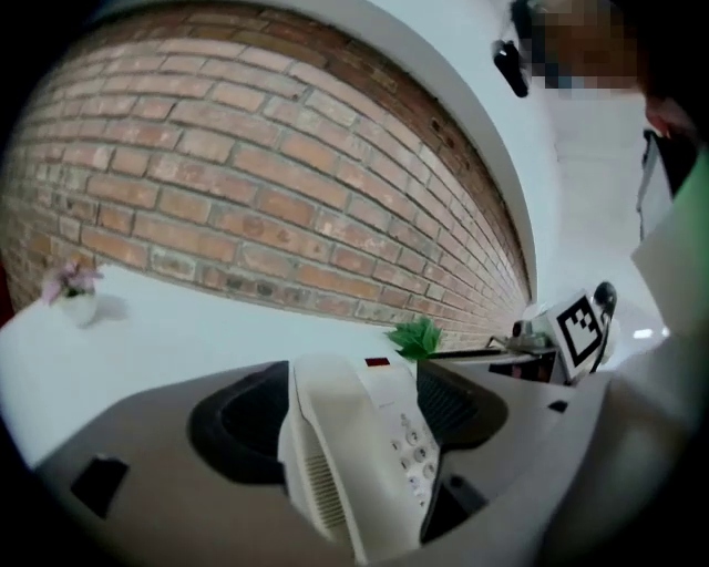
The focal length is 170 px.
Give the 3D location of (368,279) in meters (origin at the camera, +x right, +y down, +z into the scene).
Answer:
(0.034, -0.008, 0.416)

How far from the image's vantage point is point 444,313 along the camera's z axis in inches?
25.48

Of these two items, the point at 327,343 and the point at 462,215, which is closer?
the point at 327,343

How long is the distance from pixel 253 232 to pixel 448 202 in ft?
1.733

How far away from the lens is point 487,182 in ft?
1.665

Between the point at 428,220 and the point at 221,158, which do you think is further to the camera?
the point at 428,220

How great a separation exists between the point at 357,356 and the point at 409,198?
39.0 cm

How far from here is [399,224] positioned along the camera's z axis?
1.311 feet

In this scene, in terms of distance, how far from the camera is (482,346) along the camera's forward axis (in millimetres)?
1182

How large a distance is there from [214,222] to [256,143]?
0.518 feet

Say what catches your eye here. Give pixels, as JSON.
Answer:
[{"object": "phone", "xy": [356, 453]}]

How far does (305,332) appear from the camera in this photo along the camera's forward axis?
12.68 inches

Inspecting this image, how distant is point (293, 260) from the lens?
12.64 inches

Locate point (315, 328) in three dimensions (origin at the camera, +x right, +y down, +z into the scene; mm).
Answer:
(-85, 98, 349)

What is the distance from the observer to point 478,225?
0.558m

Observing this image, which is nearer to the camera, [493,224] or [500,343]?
[493,224]

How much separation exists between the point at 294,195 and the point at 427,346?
42.1cm

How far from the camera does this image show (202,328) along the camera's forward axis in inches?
7.60
